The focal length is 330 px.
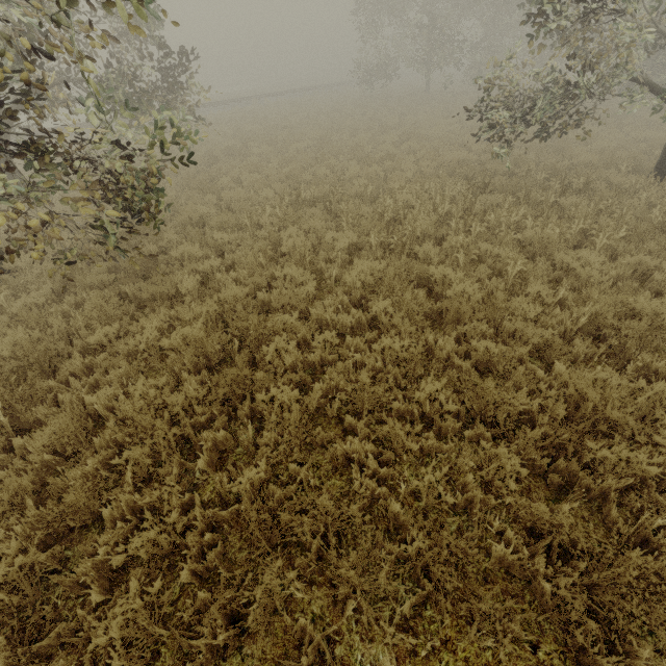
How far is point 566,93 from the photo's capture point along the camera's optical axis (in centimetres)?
830

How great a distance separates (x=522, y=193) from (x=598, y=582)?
331 inches

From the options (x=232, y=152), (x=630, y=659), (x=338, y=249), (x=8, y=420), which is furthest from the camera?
(x=232, y=152)

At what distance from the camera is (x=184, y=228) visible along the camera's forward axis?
8.43 meters

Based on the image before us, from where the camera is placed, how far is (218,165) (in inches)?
531

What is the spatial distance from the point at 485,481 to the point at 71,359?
19.8 feet

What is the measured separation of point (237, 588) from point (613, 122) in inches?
848

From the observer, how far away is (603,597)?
8.66 feet

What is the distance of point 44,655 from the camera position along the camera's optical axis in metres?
2.72

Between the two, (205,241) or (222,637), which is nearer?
(222,637)

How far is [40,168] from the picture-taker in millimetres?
4387

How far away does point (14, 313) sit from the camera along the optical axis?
6.17 m

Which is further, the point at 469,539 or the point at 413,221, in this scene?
the point at 413,221

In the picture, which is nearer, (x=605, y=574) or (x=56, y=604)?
(x=605, y=574)

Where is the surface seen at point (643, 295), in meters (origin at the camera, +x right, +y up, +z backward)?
(5.17, 0.63, -5.55)

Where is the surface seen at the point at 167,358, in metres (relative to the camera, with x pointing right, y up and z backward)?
(-2.63, -0.40, -5.28)

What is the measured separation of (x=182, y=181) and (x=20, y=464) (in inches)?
417

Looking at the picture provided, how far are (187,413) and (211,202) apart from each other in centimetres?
761

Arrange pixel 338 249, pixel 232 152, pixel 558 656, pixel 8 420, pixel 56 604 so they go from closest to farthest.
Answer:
1. pixel 558 656
2. pixel 56 604
3. pixel 8 420
4. pixel 338 249
5. pixel 232 152

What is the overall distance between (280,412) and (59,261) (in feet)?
15.7

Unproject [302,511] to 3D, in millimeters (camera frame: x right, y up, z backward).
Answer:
(-320, -1858, -3467)

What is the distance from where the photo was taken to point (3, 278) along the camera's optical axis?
6.62 metres
